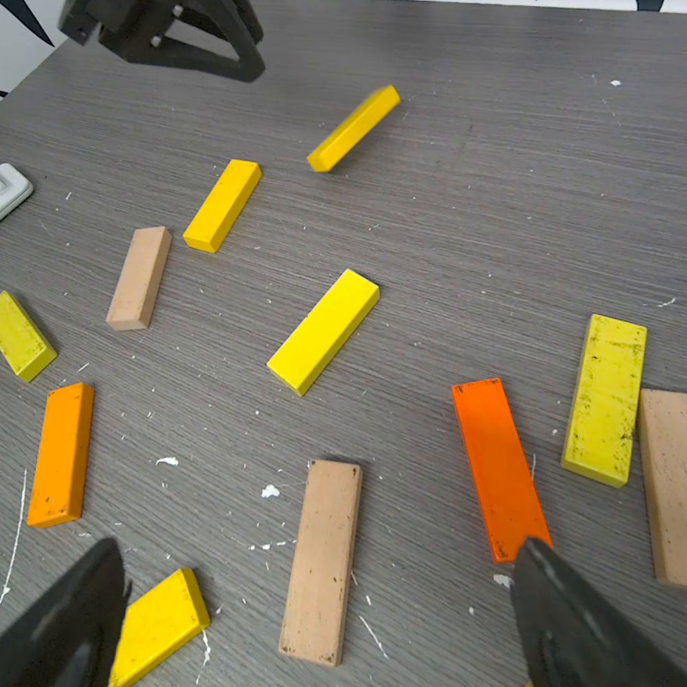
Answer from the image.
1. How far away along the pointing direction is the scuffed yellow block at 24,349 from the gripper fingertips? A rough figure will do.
10 inches
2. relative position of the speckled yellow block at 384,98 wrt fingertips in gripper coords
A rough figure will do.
Right: 2 inches, then up: 2 inches, then forward: 15 inches
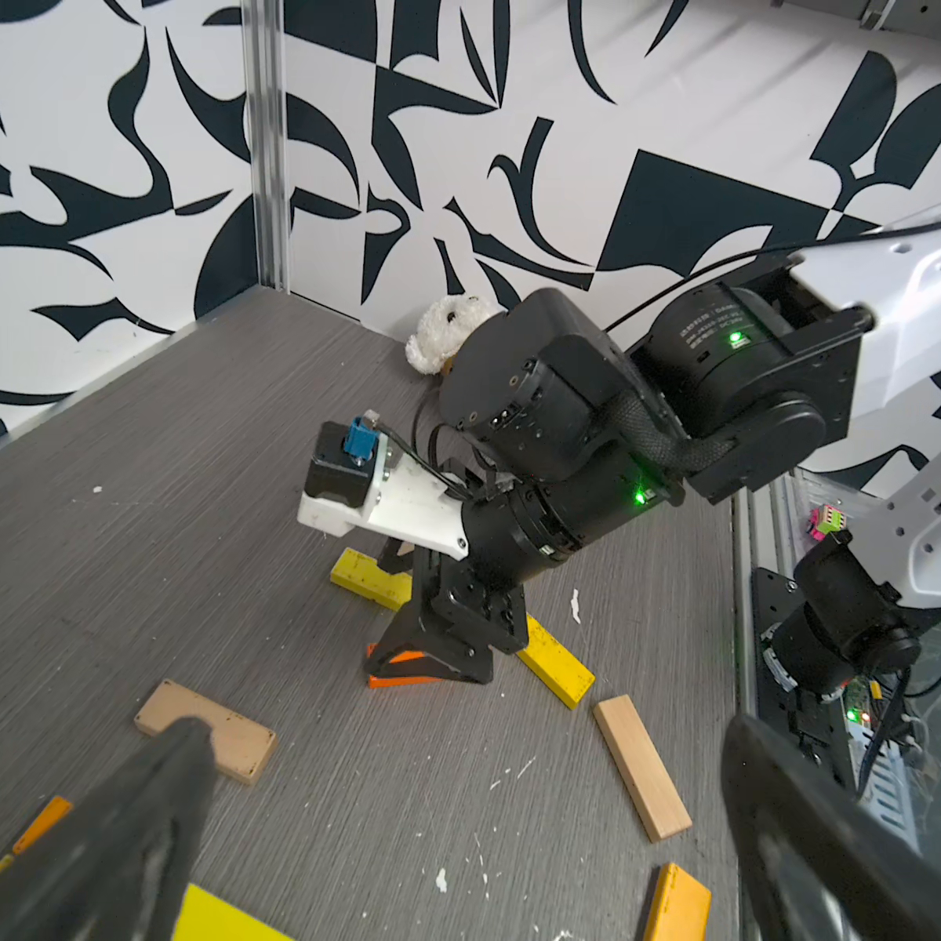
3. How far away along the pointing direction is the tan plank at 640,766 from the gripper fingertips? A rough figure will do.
7 inches
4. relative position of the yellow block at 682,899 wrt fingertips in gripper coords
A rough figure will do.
Right: 6 inches, then down: 12 inches, then forward: 5 inches
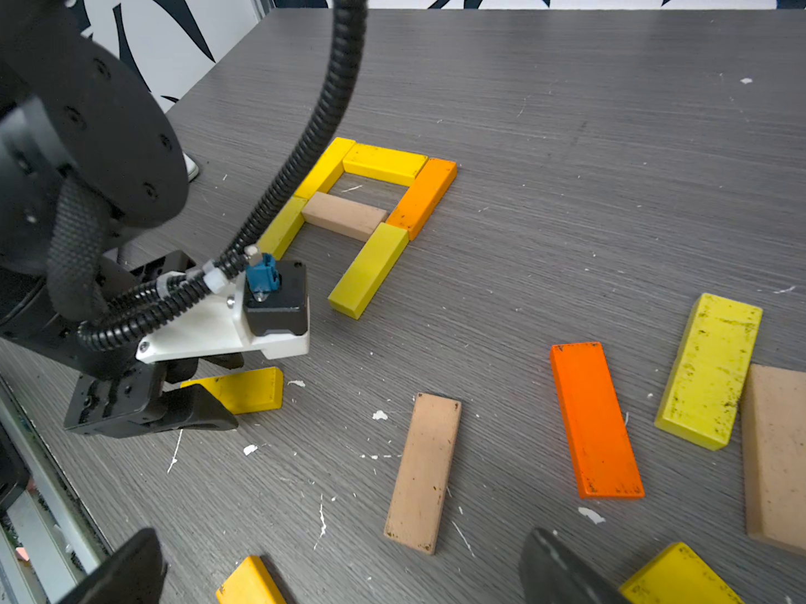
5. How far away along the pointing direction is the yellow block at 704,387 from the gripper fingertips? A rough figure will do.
5 inches
